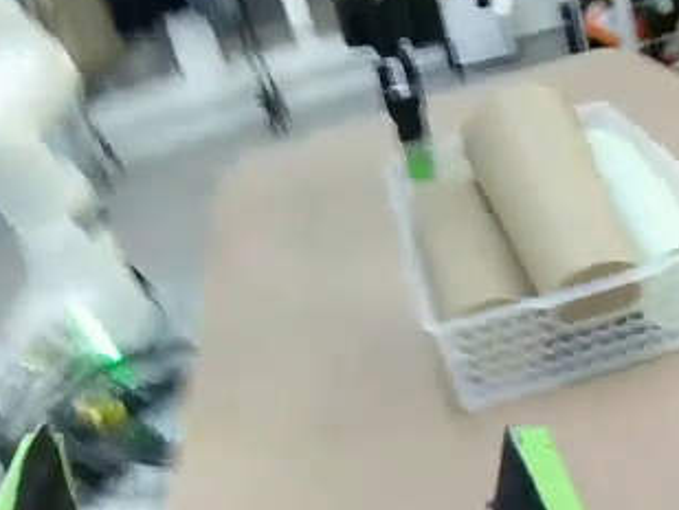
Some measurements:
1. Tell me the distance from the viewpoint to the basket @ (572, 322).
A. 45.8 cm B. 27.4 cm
A.
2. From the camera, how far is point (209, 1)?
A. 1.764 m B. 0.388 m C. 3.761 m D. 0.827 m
C.
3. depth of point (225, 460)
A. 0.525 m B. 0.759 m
A.
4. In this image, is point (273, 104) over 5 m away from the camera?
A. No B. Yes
A.
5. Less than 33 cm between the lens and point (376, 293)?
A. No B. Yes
A.
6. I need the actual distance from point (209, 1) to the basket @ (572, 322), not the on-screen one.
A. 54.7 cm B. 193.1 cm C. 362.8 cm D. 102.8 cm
C.
